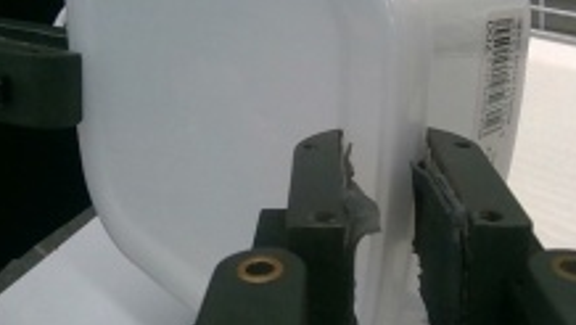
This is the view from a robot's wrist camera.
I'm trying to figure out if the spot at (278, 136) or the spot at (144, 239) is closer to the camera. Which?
spot at (278, 136)
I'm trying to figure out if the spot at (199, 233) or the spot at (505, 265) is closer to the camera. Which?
spot at (505, 265)
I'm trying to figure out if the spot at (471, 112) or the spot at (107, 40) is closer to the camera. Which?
spot at (471, 112)
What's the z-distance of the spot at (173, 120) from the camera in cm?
18.0
